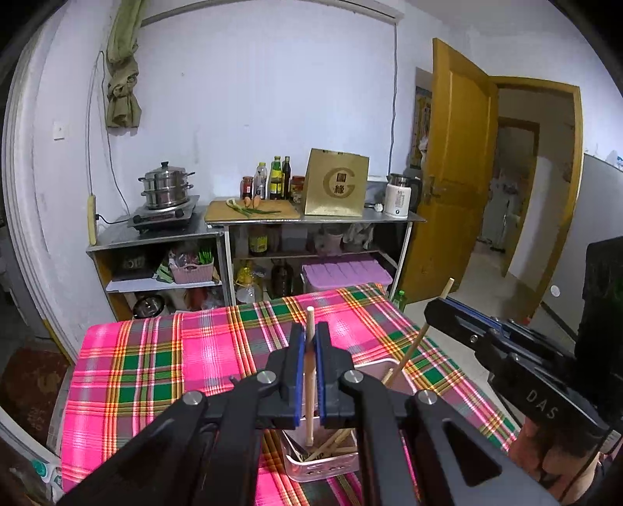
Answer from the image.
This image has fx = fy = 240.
camera to the pink utensil holder at column 322, row 463 distance pls
Answer in cm. Format: JSON
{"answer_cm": 18.7}
What depth does the camera see the open wooden door at column 459, row 174 at? Answer in cm. Format: JSON
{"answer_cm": 130.3}
Depth estimate for the point at column 439, row 138, please. Answer in cm. Format: JSON
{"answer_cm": 113.2}
Tell me the distance between the camera and the point at column 488, row 312. Answer in cm. Format: JSON
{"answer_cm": 167.1}
How far does the point at column 476, row 155 lie from the point of view of this shot? Answer in cm. Format: JSON
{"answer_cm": 127.5}
is the camera less than 300 centimetres away from the point at column 407, row 96
Format: JSON
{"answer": true}
I want to know how far the point at column 187, row 222 is from the camera. Answer in cm. Format: JSON
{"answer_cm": 95.8}
In this image, is the point at column 190, row 236 over 200 centimetres away from the camera? Format: JSON
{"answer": false}
